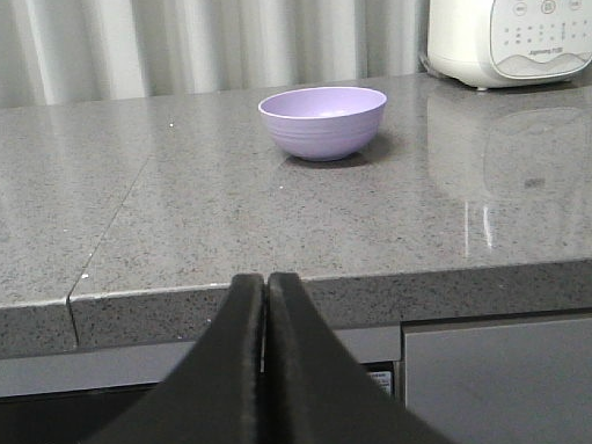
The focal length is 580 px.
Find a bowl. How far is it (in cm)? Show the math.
Location: (315, 123)
Opposite edges: (264, 124), (379, 124)
Size in the image = 379 − 264 = 115 px
True size ≈ 11.6 cm
Distance = focal length × true size ÷ size in the image = 580 × 11.6 ÷ 115 = 58.5 cm
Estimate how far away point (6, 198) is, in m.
0.587
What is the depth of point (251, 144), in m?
0.689
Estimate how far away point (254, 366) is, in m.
0.084
